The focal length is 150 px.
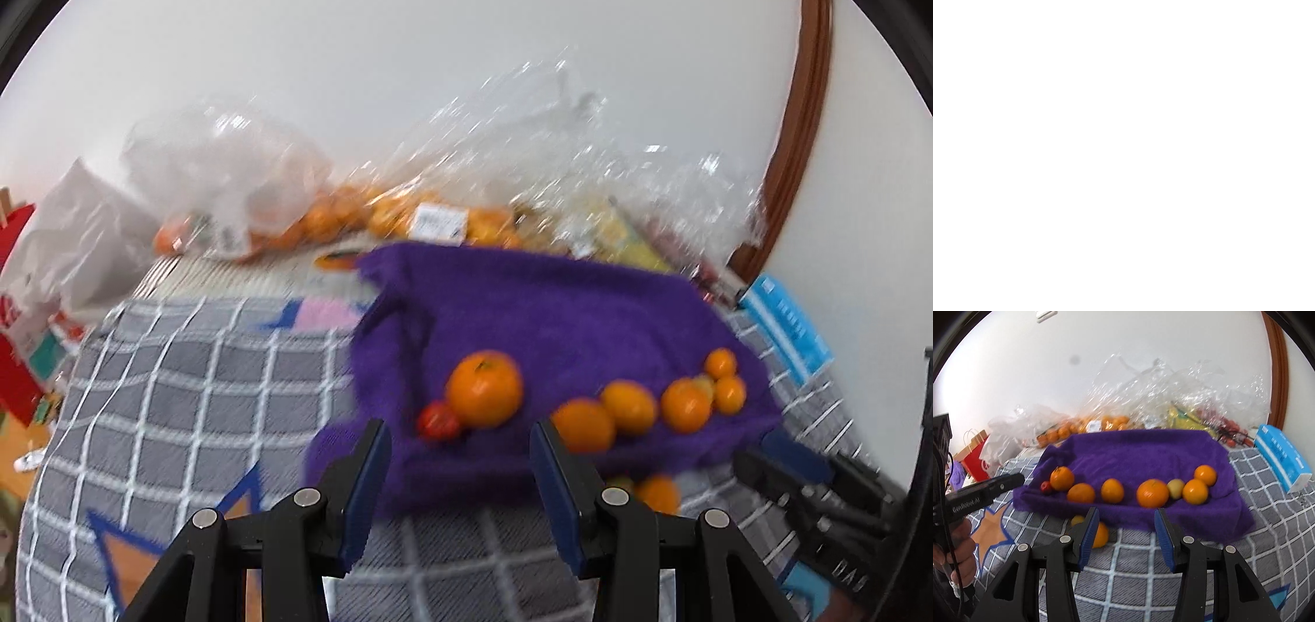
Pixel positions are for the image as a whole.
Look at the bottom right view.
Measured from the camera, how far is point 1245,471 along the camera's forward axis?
21.3 centimetres

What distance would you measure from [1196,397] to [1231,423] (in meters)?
0.113

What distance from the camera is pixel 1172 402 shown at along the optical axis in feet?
1.072

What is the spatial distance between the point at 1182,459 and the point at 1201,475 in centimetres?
7.6

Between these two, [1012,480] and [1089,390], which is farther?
[1089,390]

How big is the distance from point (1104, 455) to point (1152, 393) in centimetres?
20.9

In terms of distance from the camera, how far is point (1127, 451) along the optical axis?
31.2cm

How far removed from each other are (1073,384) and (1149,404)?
10.64 inches

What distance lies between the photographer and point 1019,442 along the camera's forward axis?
515 millimetres

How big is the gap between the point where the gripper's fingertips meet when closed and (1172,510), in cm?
5.4

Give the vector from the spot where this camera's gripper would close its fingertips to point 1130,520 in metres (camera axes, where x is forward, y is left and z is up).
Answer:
(0.036, -0.003, -0.017)

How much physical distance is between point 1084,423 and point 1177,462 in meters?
0.302

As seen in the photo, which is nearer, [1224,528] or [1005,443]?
[1224,528]

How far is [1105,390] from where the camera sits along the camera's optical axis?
14.15 inches

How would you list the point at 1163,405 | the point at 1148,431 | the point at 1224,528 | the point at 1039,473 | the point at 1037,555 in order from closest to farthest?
the point at 1037,555, the point at 1224,528, the point at 1039,473, the point at 1148,431, the point at 1163,405

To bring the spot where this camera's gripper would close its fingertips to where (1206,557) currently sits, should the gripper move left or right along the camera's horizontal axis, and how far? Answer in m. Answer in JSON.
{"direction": "right", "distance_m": 0.040}

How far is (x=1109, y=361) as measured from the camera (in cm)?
28.4

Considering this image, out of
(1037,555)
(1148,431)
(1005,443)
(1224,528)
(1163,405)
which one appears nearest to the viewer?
(1037,555)

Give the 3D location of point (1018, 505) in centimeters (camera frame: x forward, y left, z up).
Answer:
(21.4, 20.0, -5.9)

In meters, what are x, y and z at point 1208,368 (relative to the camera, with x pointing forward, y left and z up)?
(0.204, -0.162, 0.210)

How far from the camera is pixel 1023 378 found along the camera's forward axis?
14.92 inches

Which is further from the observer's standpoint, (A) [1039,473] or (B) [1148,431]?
(B) [1148,431]

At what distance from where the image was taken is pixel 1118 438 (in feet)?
1.068

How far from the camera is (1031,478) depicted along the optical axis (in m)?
0.300

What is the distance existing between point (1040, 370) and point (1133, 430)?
43.1 centimetres

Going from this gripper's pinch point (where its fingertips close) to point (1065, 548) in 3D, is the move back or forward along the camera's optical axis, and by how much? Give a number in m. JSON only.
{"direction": "back", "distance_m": 0.062}

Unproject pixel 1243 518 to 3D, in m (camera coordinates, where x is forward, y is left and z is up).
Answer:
(0.141, -0.152, -0.057)
